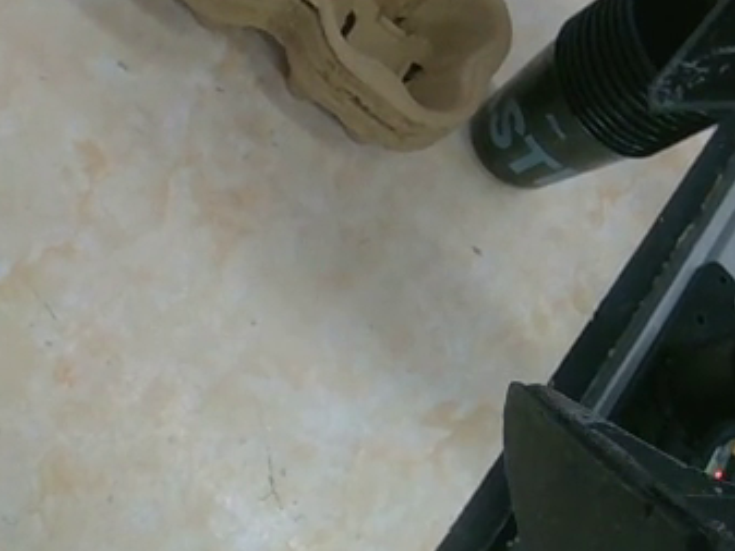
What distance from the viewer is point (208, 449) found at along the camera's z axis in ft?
1.512

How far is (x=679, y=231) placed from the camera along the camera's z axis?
68.5cm

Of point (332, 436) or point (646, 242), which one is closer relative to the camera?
point (332, 436)

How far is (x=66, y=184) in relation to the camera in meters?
0.458

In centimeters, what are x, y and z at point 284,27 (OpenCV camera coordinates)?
(-4.5, -12.9, 49.2)

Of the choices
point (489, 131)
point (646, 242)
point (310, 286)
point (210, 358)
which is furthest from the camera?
point (646, 242)

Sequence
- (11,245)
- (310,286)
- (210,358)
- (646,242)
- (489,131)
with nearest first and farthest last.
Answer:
(11,245)
(210,358)
(310,286)
(489,131)
(646,242)

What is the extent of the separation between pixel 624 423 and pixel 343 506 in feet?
0.668

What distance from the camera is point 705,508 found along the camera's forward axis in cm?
10.0

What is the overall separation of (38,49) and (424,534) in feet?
1.074

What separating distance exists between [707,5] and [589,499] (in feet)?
1.536

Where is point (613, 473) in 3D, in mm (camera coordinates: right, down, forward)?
(27, 23, 112)

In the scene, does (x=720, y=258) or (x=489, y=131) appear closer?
(x=489, y=131)

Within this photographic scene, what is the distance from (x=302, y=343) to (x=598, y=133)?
0.192 meters

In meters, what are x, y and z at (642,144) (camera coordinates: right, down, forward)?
(0.142, -0.069, 0.524)

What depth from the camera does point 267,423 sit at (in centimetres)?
48.1

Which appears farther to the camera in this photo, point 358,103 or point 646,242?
point 646,242

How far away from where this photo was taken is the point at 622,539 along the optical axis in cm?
10.9

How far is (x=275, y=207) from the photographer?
1.703ft

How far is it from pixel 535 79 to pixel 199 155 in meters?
0.193

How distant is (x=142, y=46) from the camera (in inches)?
19.74

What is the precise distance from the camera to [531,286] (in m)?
0.600

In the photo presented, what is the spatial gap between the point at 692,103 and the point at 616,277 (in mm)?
224
